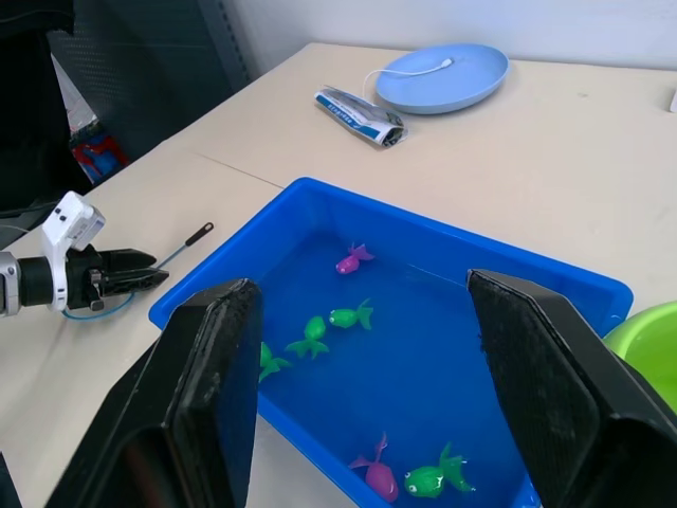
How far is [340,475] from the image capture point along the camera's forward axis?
8.41 inches

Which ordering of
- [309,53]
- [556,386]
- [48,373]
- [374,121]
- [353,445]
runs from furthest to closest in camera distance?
1. [309,53]
2. [374,121]
3. [48,373]
4. [353,445]
5. [556,386]

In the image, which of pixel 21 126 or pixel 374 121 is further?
pixel 21 126

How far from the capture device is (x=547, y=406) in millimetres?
66

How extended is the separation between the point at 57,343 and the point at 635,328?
517mm

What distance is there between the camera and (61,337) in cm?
45.0

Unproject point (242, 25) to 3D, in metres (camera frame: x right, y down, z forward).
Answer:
(-0.230, -0.544, 0.989)

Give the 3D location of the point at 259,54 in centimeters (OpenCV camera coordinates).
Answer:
(-19.7, -49.4, 103.2)

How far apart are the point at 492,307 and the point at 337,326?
0.28 meters

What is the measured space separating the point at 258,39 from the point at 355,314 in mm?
886

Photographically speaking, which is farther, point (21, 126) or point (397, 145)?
point (21, 126)

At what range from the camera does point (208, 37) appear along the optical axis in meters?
0.88

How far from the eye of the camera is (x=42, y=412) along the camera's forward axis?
0.39 meters

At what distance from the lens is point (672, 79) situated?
506 mm

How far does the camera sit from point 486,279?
0.300 feet

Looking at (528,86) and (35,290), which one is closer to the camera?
(35,290)

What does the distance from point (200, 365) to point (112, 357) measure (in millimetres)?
421

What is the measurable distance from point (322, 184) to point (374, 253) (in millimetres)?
83

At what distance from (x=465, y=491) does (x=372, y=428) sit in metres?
0.07

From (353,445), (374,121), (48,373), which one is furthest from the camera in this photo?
(374,121)

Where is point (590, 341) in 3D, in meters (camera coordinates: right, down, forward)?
(0.040, 0.014, 0.064)

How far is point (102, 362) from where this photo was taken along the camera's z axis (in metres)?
0.41

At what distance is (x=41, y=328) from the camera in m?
0.47
